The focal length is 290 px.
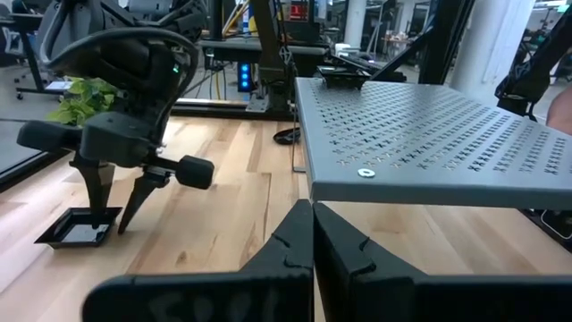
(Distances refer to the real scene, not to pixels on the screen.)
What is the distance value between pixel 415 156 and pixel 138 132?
0.268m

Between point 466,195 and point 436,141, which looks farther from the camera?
point 436,141

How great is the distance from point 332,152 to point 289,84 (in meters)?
0.580

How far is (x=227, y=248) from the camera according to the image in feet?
1.205

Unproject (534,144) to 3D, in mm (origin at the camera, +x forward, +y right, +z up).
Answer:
(225, 194, 16)

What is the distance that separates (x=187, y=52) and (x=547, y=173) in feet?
1.139

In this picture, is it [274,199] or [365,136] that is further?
[274,199]

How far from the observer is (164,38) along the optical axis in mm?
296

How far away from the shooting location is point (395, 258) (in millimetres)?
65

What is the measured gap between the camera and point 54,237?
364 millimetres

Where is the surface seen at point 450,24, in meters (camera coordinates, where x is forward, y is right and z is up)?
(0.688, 0.387, 0.335)

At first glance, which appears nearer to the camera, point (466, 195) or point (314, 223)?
point (314, 223)

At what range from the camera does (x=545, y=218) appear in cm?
39.5

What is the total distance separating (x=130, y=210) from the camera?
1.198ft

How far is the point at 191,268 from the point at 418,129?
0.943ft

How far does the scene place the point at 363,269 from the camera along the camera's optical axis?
60 millimetres

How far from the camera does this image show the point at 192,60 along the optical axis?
0.341 m
